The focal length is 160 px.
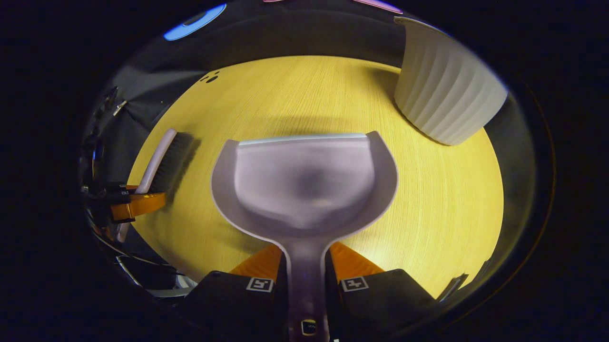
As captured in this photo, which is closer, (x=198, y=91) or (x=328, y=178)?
(x=328, y=178)

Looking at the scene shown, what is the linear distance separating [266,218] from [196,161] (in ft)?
0.697

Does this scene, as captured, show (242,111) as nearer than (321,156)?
No

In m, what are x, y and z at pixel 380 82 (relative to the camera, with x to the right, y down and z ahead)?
(0.193, -0.270, 0.291)

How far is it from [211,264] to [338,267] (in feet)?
0.658

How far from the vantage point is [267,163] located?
7.07 inches

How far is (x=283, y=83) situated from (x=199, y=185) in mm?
332

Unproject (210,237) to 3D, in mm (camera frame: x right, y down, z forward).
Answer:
(-141, 105, 177)

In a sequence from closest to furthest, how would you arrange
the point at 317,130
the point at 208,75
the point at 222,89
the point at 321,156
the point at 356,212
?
1. the point at 356,212
2. the point at 321,156
3. the point at 317,130
4. the point at 222,89
5. the point at 208,75

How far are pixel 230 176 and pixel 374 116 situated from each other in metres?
0.262

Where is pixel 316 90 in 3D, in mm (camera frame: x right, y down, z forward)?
(25, -219, 299)

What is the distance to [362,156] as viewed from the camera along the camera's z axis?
0.172m

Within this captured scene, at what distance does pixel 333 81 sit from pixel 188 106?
18.98 inches

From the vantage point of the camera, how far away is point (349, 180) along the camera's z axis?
0.537 ft

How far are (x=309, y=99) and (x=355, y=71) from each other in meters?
0.218

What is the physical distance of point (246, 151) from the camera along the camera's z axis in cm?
18.9

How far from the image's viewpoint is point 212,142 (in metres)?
0.262

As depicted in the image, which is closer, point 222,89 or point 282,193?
point 282,193

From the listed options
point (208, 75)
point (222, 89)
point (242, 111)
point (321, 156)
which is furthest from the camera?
point (208, 75)

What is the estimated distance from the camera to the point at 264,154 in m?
0.184

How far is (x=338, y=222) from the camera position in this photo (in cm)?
14.5

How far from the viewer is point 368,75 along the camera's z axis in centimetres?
31.0

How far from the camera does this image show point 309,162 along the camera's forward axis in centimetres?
17.5
